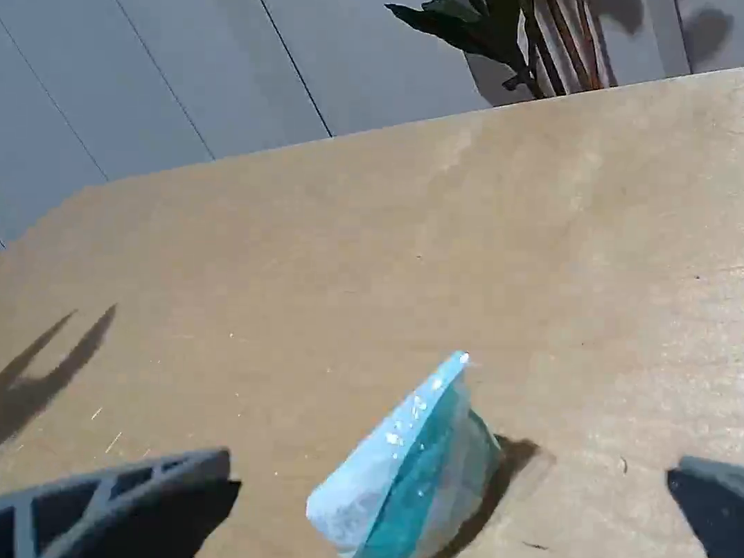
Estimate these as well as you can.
**Question:** Quick one: is the teal-white pouch under 3 cm wide? Answer yes or no.
**Answer:** no

**Question:** Report the depth value at the teal-white pouch. Use centimetres. Digits only.
**Answer:** 24

**Question:** length the teal-white pouch please
Use centimetres. Digits only.
**Answer:** 7

